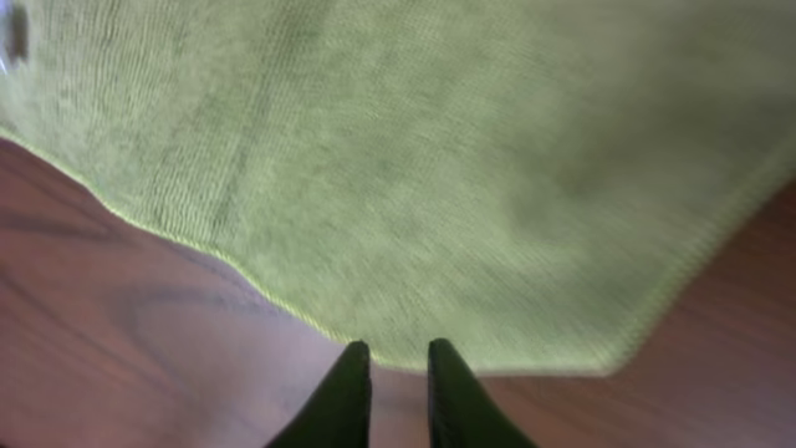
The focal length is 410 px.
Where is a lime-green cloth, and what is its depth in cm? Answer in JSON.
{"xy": [468, 168], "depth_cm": 14.2}
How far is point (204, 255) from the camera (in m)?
0.179
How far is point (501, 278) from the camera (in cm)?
15.2
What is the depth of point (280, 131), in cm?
15.2
